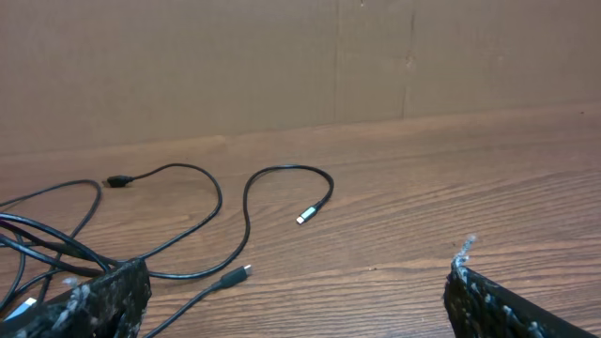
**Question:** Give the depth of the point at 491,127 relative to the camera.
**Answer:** 57.8 centimetres

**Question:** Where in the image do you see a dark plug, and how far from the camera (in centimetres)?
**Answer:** 237,274, 29.2 centimetres

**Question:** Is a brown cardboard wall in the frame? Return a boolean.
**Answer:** True

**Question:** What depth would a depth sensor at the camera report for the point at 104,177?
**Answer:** 48.1 centimetres

